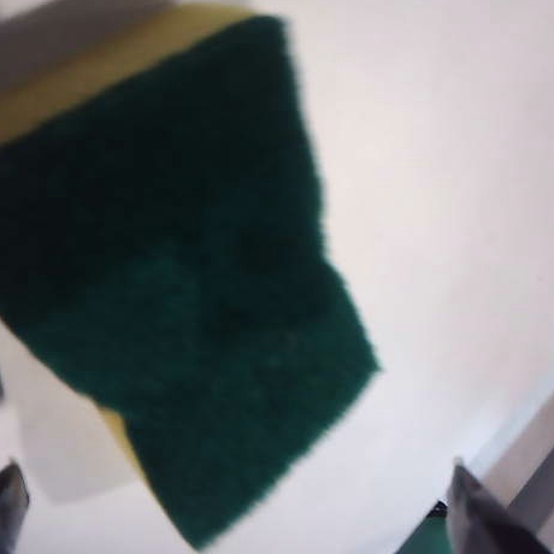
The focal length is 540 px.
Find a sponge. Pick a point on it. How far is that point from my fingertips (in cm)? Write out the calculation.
Where the fingertips would meet: pixel (235, 485), depth ~ 9.5 cm
Sponge: pixel (127, 204), depth ~ 9.4 cm
Forward = object depth - fingertip depth = 9.4 - 9.5 = -0.1 cm
Right of the fingertips ~ -1.8 cm
Down from the fingertips ~ -4.9 cm
Straight-line distance = sqrt(forward**2 + right**2 + down**2) = sqrt((-0.1)**2 + (-1.8)**2 + (-4.9)**2) = 5.2 cm
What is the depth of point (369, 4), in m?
0.15
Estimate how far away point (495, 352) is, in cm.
28.0
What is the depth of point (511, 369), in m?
0.30
